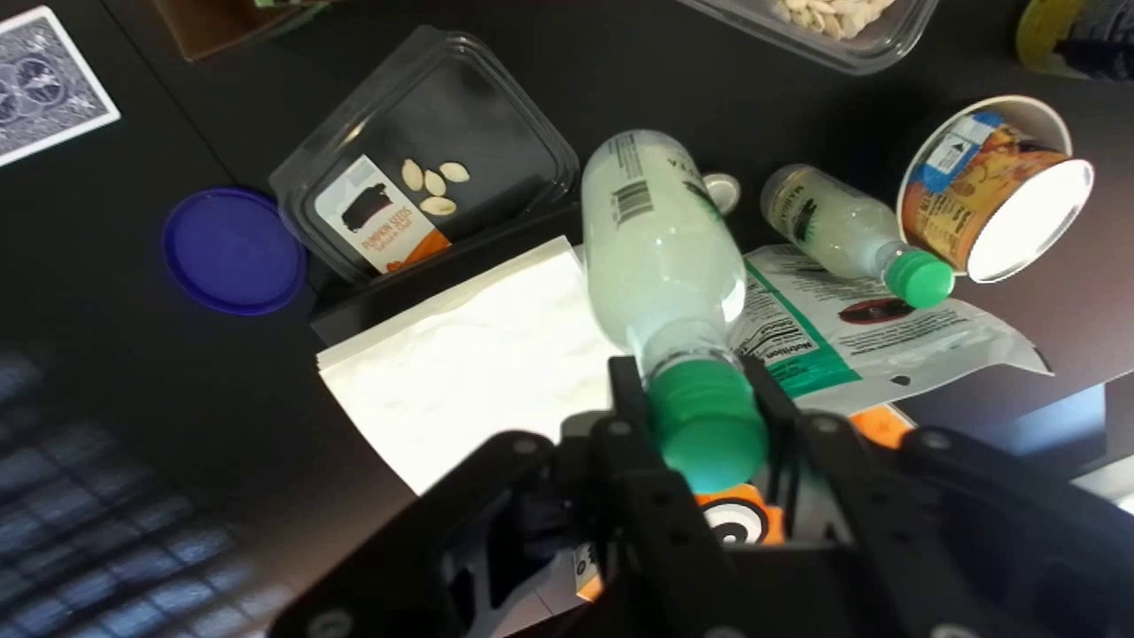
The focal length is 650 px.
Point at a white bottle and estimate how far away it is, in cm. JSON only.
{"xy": [667, 277], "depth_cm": 18.8}
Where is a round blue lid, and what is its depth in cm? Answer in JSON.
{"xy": [234, 253], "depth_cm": 42.4}
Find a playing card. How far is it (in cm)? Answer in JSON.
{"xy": [57, 105], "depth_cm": 37.4}
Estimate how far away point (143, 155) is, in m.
0.393
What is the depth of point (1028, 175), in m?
0.363
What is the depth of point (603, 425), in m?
0.127
